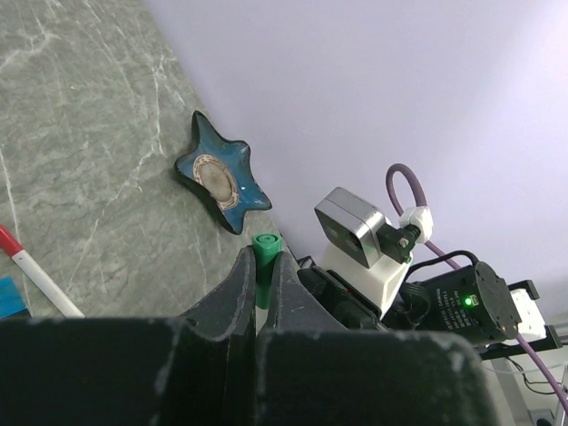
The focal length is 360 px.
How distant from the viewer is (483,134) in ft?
1.976

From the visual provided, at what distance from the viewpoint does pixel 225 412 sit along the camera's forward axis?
0.212 feet

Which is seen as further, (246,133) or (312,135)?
(246,133)

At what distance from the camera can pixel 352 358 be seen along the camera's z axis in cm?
3.3

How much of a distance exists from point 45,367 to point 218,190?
0.589 m

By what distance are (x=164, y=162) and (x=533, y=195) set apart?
0.624 metres

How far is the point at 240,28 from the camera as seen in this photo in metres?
0.669

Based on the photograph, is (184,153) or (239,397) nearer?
(239,397)

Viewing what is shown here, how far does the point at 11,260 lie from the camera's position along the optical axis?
1.068ft

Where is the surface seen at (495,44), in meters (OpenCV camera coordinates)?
(0.330, -0.263, 0.550)

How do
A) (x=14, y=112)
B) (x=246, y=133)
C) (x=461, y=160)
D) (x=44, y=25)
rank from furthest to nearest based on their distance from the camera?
(x=246, y=133)
(x=461, y=160)
(x=44, y=25)
(x=14, y=112)

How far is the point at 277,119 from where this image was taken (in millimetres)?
709

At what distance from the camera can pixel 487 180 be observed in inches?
24.69

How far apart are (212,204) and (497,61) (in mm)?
505

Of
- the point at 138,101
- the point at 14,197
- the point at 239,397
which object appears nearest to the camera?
the point at 239,397

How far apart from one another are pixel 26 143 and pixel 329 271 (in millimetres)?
356

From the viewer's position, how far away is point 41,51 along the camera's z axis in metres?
0.443

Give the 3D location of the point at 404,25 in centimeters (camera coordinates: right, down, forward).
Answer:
(19.7, -30.6, 57.9)

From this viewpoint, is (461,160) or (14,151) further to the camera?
(461,160)

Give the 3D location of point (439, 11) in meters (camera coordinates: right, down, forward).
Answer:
(0.245, -0.317, 0.556)

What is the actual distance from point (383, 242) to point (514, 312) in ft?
0.427

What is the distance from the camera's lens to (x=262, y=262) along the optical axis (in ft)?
0.437

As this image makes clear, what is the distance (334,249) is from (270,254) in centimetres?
12.3
